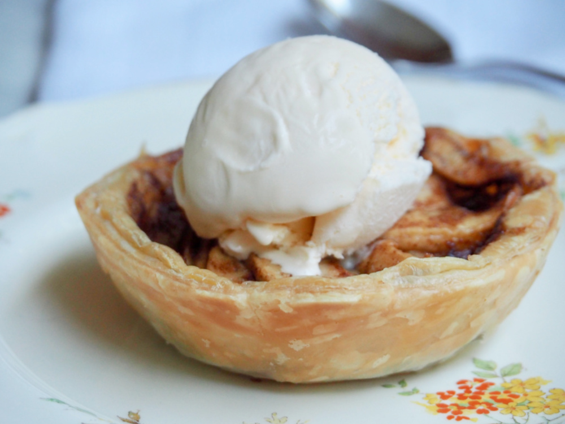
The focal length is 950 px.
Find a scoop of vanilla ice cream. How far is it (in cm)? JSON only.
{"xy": [303, 153], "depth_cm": 21.0}
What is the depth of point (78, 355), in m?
0.225
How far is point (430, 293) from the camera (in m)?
0.197
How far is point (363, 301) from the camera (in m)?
0.194
